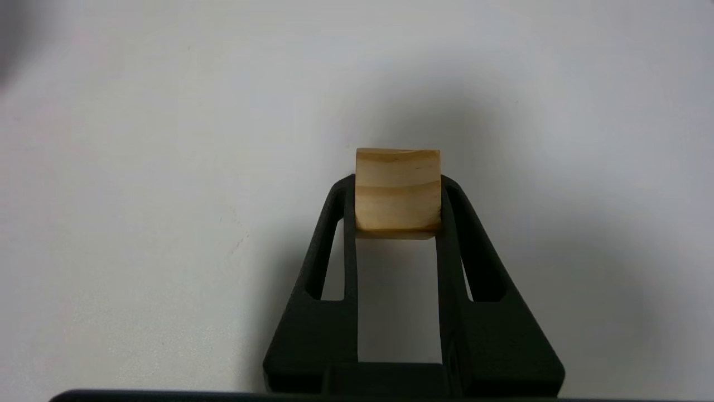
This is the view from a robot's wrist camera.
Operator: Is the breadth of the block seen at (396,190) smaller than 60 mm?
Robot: Yes.
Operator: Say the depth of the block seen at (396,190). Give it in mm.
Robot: Approximately 119 mm.
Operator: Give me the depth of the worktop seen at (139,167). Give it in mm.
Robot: Approximately 146 mm.
